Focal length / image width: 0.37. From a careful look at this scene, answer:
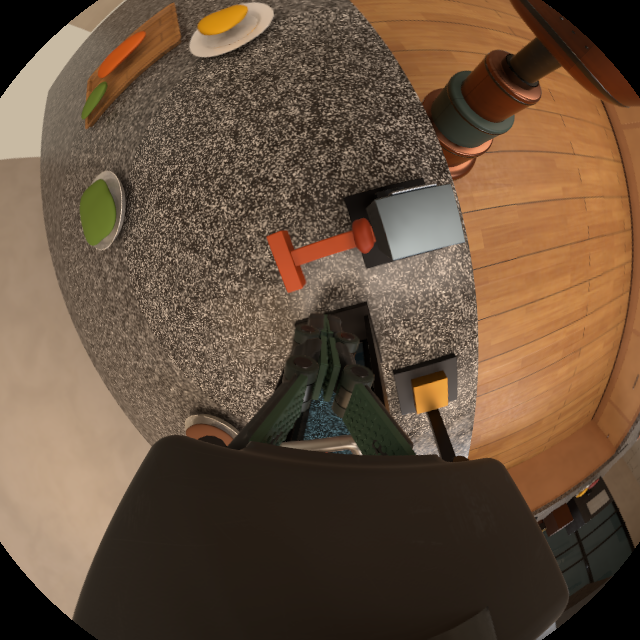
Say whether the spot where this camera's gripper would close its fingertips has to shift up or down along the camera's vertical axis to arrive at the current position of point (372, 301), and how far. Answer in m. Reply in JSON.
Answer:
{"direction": "up", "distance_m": 0.059}

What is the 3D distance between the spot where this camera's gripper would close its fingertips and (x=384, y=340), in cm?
46.8

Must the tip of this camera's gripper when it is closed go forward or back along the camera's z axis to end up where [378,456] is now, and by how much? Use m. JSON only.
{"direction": "back", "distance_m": 0.118}

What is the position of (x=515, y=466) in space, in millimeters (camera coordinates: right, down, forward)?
(2858, 2142, 2092)

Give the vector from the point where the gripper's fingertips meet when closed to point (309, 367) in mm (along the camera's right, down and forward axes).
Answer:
(-7, 9, -64)

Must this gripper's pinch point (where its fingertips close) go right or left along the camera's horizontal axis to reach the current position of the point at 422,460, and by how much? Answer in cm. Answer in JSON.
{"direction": "right", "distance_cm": 2.5}

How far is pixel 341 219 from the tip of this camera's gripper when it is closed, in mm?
414

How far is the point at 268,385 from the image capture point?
709 mm

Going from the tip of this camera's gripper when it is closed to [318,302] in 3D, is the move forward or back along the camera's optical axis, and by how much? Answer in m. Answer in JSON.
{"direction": "forward", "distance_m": 0.416}

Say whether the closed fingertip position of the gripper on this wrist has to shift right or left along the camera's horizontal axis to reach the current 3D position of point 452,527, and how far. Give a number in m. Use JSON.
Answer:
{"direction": "right", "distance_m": 0.024}

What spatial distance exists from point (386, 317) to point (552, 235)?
1859mm

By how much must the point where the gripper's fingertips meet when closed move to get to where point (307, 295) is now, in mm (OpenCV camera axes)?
(-33, -74, 412)

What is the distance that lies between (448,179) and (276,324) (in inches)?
22.73

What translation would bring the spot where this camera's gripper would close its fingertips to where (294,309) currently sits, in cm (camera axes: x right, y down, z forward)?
(-6.8, -4.0, 43.0)

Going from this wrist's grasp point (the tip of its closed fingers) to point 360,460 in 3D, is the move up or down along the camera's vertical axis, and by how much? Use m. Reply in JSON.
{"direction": "down", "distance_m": 0.021}

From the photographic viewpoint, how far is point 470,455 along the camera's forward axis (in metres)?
2.057

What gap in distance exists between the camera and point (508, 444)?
1966 millimetres

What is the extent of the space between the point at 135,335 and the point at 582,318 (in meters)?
3.394

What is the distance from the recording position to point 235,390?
73.8 cm

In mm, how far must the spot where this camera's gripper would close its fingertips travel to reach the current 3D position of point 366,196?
410
